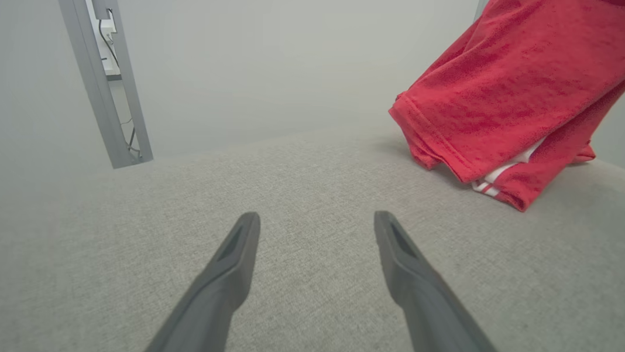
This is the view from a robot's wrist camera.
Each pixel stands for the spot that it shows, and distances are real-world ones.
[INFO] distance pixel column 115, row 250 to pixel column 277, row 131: 53.8 cm.
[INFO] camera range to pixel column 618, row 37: 20.3 cm.
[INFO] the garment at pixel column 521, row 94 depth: 24.7 cm.
